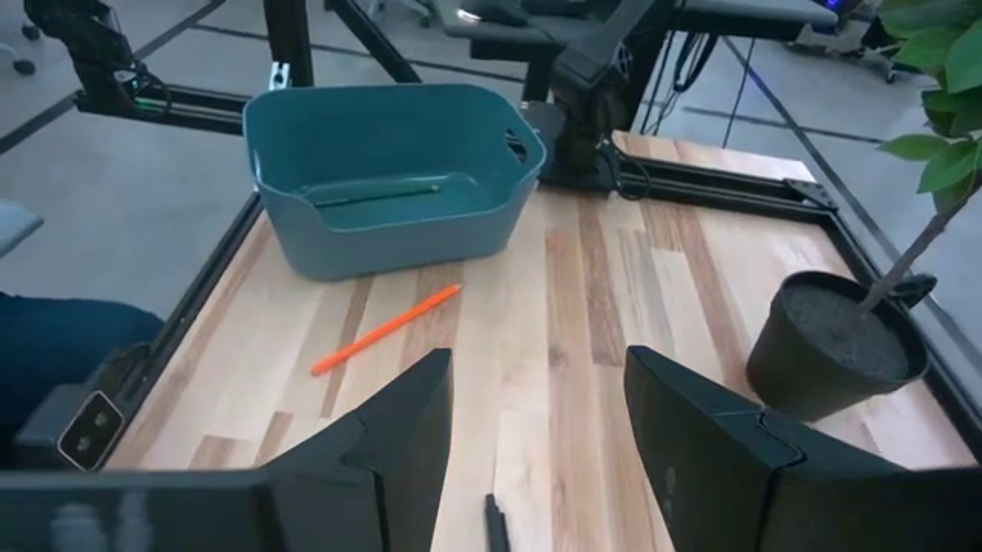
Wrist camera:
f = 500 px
After applying np.flipud to the image, which would appear lower, the orange pencil seen at (438, 298) or the black pen seen at (496, 512)?
the orange pencil
If y coordinates were measured upward from the bottom edge of the photo, which of the black pen seen at (496, 512) or the orange pencil seen at (438, 298) would have the larger y?
the orange pencil
